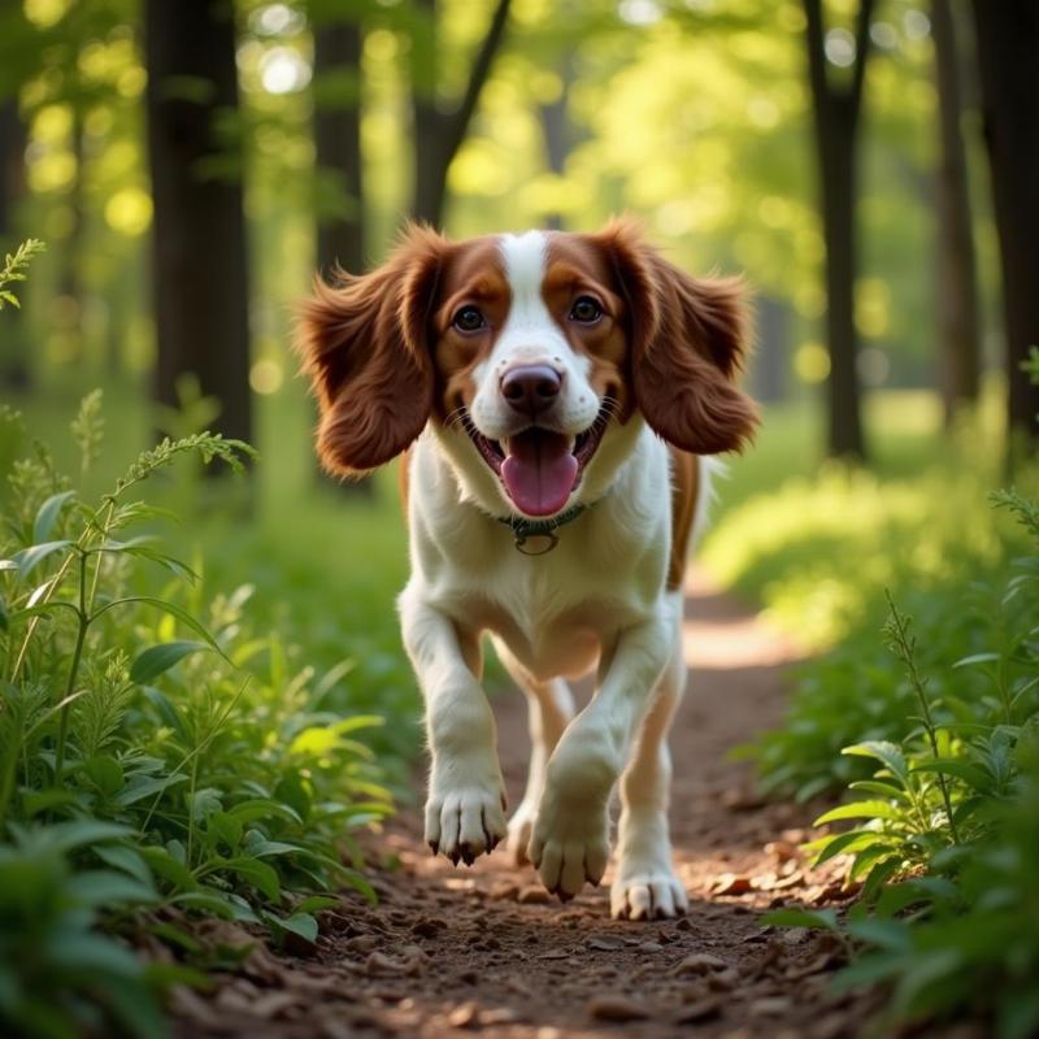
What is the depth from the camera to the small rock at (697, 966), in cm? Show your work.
Edge pixels: (674, 967), (728, 967)
Physical size across the view ≈ 11.4 cm
Size in the image = 728 − 674 = 54 px
Focal length ≈ 1460 px
Distance = focal length × physical size / size in the image = 1460 × 11.4 / 54 = 308.2 cm
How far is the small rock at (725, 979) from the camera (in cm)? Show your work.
Edge pixels: (707, 979), (739, 979)
Physical size across the view ≈ 6.3 cm
Size in the image = 739 − 707 = 32 px
Distance = focal length × physical size / size in the image = 1460 × 6.3 / 32 = 287.4 cm
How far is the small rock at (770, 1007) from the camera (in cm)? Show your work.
Edge pixels: (749, 1008), (791, 1006)
Physical size across the view ≈ 7.5 cm
Size in the image = √((791 − 749)² + (1008 − 1006)²) = 42 px
Distance = focal length × physical size / size in the image = 1460 × 7.5 / 42 = 260.7 cm
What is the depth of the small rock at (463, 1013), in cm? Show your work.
Edge pixels: (448, 1016), (479, 1016)
Physical size across the view ≈ 5.6 cm
Size in the image = 479 − 448 = 31 px
Distance = focal length × physical size / size in the image = 1460 × 5.6 / 31 = 263.7 cm
